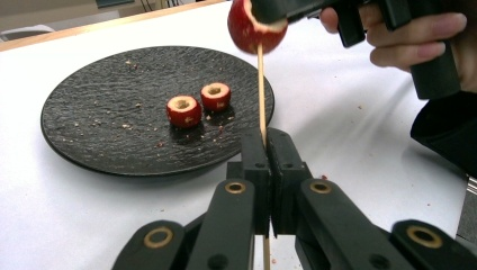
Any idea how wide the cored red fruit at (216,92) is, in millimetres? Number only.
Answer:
27
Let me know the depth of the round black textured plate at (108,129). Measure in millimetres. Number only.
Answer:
208
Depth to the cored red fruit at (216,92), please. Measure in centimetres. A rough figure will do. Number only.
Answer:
24
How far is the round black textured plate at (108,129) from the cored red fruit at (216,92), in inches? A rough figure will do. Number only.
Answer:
4
